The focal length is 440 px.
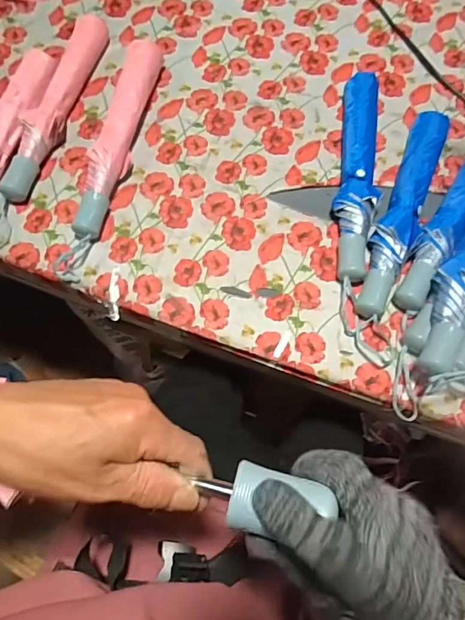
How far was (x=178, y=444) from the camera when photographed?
251 millimetres

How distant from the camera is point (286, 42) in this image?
0.77 meters

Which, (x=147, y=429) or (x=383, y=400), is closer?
(x=147, y=429)

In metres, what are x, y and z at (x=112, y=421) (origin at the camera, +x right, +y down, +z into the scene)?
(-0.064, 0.059, 0.231)

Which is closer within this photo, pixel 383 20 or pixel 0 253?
pixel 0 253

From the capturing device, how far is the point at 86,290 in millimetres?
600

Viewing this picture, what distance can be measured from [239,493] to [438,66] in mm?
810

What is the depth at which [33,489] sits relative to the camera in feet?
0.73

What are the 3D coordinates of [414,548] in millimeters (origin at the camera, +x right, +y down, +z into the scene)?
(97, 127, 232)

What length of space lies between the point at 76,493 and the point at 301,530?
115 millimetres

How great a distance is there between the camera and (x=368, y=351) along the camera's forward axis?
0.57 meters

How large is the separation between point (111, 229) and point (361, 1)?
0.63 m

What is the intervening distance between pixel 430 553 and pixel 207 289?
1.372 ft

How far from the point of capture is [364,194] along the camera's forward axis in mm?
604

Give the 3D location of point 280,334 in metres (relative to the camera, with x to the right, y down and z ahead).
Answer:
(0.063, 0.033, 0.580)

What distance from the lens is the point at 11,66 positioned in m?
0.76

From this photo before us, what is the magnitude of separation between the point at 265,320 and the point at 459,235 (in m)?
0.28

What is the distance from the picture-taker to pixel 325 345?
1.881 feet

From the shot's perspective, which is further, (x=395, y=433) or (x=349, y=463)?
(x=395, y=433)

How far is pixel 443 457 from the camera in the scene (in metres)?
1.12

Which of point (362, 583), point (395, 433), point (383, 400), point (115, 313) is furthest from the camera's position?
point (395, 433)

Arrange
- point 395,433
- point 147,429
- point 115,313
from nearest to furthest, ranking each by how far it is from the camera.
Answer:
point 147,429 → point 115,313 → point 395,433

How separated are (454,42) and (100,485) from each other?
2.963ft
